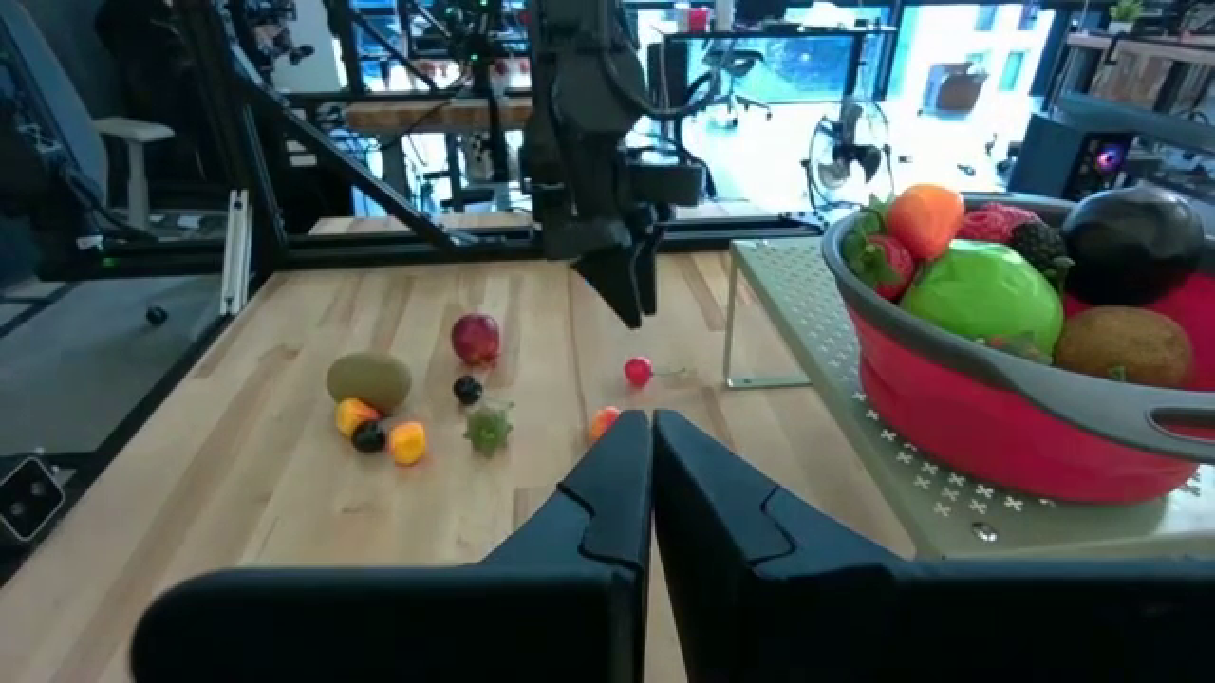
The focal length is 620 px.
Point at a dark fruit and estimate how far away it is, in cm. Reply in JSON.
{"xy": [466, 387], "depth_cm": 53.2}
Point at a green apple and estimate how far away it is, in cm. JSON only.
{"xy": [980, 293], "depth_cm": 25.5}
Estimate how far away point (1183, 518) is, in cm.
24.6
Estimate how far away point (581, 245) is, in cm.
45.1
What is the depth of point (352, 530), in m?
0.420
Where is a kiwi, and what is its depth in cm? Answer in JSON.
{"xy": [369, 378], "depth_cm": 51.1}
